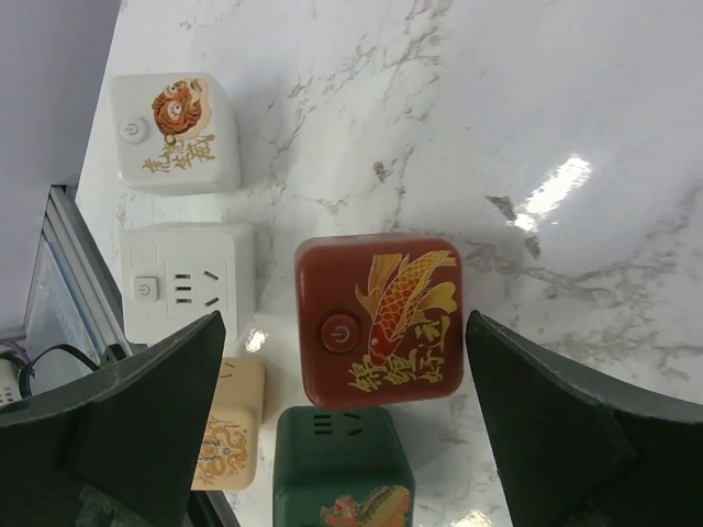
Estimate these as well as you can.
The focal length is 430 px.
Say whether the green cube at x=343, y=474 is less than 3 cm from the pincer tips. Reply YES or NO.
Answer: NO
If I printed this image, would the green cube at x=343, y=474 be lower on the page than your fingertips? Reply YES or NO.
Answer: YES
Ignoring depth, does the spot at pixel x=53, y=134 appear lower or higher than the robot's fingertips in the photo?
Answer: higher
